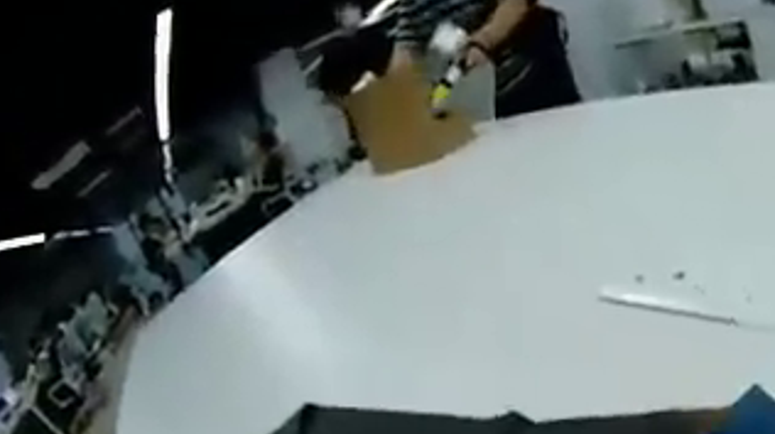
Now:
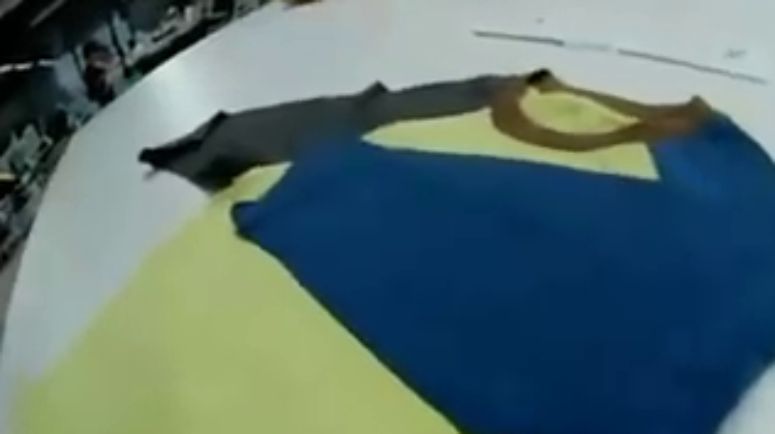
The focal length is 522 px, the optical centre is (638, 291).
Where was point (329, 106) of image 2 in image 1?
[459, 431]
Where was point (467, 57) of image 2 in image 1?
[613, 346]
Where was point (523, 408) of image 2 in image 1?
out of view
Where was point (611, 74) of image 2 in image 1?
out of view
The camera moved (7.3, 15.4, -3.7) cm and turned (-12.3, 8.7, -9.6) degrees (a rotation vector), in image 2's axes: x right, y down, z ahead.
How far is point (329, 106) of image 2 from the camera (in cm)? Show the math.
Same point in image 1: (459, 431)
Lens distortion: too large to triangulate
Estimated depth ≈ 34.8 cm
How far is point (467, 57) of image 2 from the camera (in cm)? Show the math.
Same point in image 1: (613, 346)
Lens distortion: too large to triangulate
Estimated depth ≈ 39.0 cm
